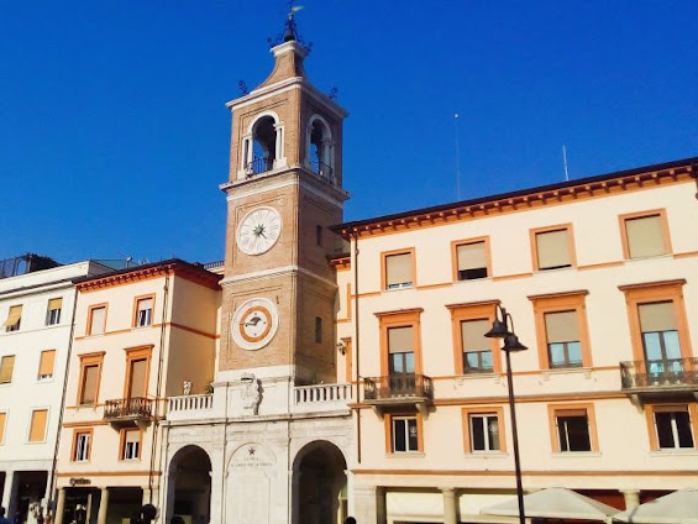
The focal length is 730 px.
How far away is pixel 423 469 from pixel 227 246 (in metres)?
15.7

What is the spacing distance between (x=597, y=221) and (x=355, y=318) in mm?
10545

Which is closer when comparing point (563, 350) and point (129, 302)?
point (563, 350)

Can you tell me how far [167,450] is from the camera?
114ft

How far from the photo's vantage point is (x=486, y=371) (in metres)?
28.4

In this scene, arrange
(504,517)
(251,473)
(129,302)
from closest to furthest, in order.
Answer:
(504,517) < (251,473) < (129,302)

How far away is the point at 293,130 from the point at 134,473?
18.7 meters

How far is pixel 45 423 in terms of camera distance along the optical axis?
39.5 m

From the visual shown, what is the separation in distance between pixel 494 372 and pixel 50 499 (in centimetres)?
2427

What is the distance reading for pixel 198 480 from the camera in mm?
37165

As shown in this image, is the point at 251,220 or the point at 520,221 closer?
the point at 520,221

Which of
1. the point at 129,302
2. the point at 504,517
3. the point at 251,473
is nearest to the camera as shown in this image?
the point at 504,517

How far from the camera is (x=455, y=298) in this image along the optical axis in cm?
2962

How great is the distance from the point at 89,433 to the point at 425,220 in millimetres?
20809

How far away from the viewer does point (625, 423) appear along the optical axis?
25418 millimetres

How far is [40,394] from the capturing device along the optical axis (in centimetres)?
4032

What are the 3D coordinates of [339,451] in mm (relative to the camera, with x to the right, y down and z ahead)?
(-464, 8864, 34217)

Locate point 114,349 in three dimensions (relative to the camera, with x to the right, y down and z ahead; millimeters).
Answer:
(-12436, 4613, 38537)

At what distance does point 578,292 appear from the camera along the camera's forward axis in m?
27.4

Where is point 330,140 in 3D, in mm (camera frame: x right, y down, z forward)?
(-1008, -6605, 39706)

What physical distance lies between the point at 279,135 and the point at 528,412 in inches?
748

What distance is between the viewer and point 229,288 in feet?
120

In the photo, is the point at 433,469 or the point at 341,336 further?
the point at 341,336
